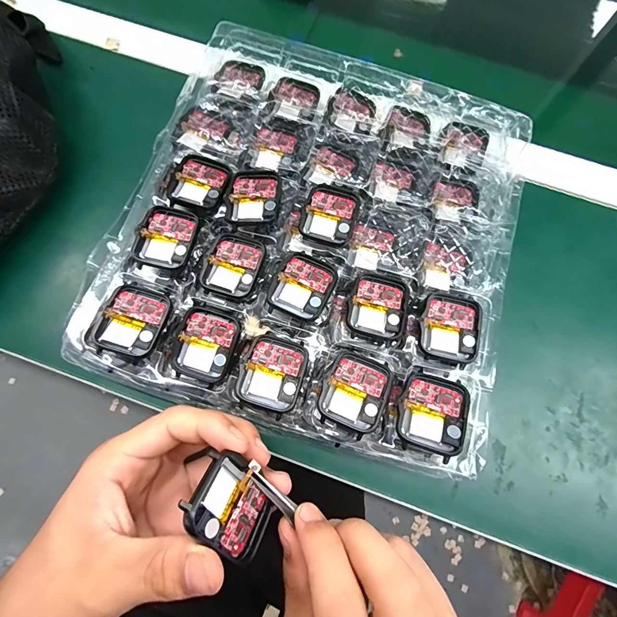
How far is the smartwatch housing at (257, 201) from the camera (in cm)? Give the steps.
Endpoints: (228, 198), (279, 198)
True size ≈ 3.7 cm
Apparent size = 279 - 228 = 51 px
Focal length ≈ 340 px
Depth = focal length × true size / apparent size = 340 × 3.7 / 51 = 24.7 cm
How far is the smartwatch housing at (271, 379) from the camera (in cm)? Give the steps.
Endpoints: (282, 339), (260, 407)
True size ≈ 4.4 cm
Apparent size = √((282 - 260)² + (407 - 339)²) = 71 px
Depth = focal length × true size / apparent size = 340 × 4.4 / 71 = 21.1 cm
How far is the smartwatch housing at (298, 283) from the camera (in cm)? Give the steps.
Endpoints: (315, 260), (289, 313)
True size ≈ 3.9 cm
Apparent size = √((315 - 289)² + (313 - 260)²) = 59 px
Depth = focal length × true size / apparent size = 340 × 3.9 / 59 = 22.5 cm
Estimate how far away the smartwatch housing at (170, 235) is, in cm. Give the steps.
Endpoints: (175, 210), (158, 267)
True size ≈ 4.1 cm
Apparent size = √((175 - 158)² + (267 - 210)²) = 59 px
Depth = focal length × true size / apparent size = 340 × 4.1 / 59 = 23.6 cm
